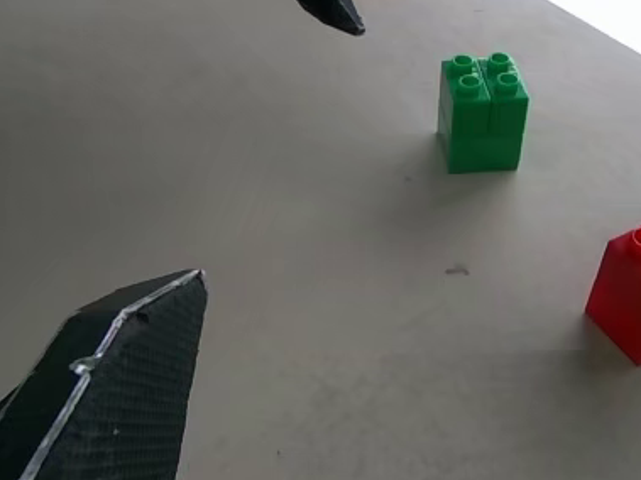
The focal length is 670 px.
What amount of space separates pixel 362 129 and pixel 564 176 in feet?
0.308

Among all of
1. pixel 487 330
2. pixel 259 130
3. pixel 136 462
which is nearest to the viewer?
pixel 136 462

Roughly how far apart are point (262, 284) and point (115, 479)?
0.175 m

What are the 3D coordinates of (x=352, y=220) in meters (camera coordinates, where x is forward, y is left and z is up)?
(0.268, -0.013, 0.008)

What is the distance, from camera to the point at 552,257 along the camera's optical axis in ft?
0.813

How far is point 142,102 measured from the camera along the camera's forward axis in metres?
0.333

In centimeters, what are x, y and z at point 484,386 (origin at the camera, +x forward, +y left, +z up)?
(21.2, -5.3, -4.7)

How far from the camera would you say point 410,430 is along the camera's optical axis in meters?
0.204

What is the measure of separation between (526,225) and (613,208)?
0.039 metres

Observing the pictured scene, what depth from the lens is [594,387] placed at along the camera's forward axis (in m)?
0.208

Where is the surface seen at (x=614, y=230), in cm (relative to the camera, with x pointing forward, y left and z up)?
(25.6, -11.8, 0.4)

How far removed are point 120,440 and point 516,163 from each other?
0.238 metres

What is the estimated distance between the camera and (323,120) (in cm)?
31.4

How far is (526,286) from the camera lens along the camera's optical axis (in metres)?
0.239

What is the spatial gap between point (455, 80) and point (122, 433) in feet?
0.731

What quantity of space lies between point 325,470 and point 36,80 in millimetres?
262

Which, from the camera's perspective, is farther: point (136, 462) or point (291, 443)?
point (291, 443)

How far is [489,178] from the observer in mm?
281

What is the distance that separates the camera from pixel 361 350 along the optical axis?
22.5cm

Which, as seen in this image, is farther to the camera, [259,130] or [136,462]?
[259,130]

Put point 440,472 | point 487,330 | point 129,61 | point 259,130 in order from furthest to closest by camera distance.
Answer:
1. point 129,61
2. point 259,130
3. point 487,330
4. point 440,472

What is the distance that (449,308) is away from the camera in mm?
235

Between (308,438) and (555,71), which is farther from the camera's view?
(555,71)
